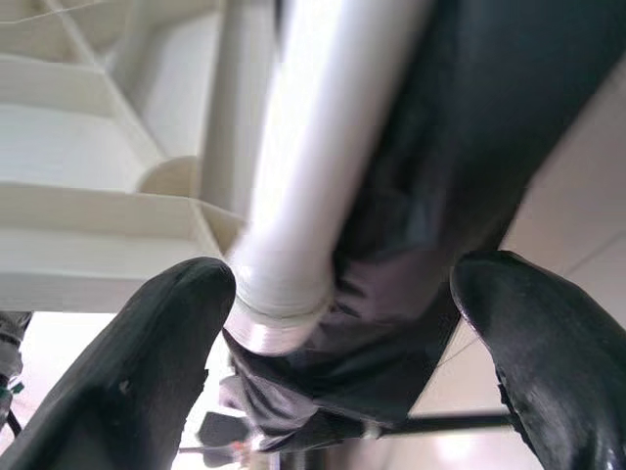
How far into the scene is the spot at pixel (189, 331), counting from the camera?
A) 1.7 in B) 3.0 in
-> B
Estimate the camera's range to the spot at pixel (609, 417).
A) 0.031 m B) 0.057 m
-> B
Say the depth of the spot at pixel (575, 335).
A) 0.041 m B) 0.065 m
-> B
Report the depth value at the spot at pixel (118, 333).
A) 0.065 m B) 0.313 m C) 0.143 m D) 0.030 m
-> A
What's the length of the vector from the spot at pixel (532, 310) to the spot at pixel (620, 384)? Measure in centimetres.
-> 1.9 cm.
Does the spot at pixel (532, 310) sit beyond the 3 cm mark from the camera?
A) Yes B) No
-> A
